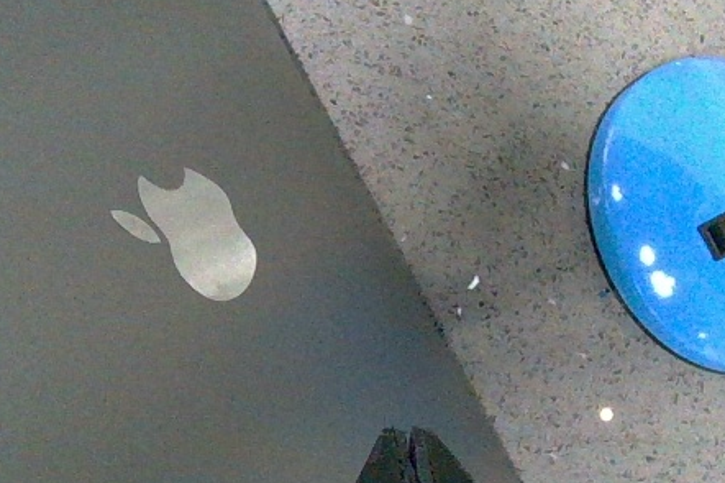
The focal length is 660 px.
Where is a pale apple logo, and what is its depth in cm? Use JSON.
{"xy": [214, 253], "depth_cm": 21.6}
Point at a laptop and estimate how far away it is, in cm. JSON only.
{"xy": [123, 332], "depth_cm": 20.4}
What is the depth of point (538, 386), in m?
0.248
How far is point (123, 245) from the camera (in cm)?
20.8
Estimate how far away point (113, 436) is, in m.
0.197
